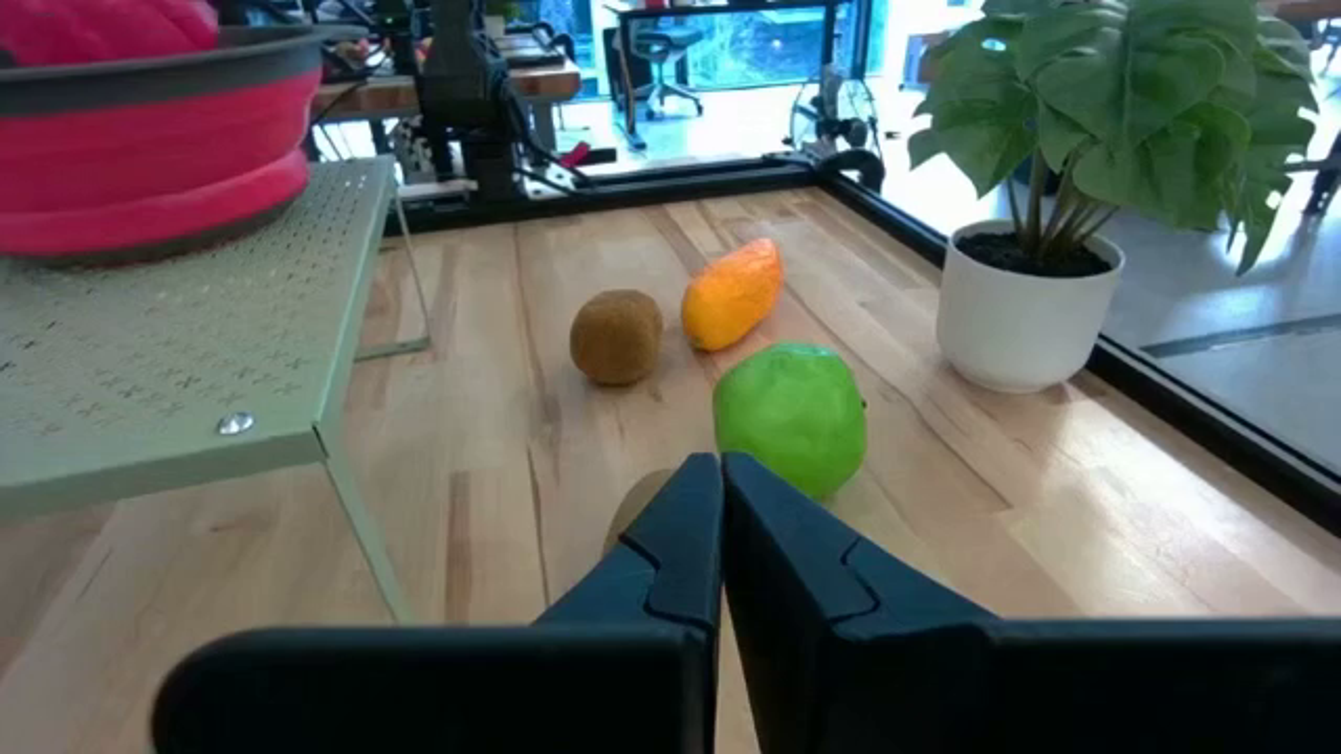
(1) Okay, so there's the green ball. Is the small orange fruit at (734,290) closer to the camera than that, or farther?
Solution: Farther.
(2) Does the small orange fruit at (734,290) measure wider than 100 millimetres? Write 1 for yes and 0 for no.
Solution: 0
(3) quick one: in the image, would the small orange fruit at (734,290) go down or up to get to the green ball?
Solution: Down.
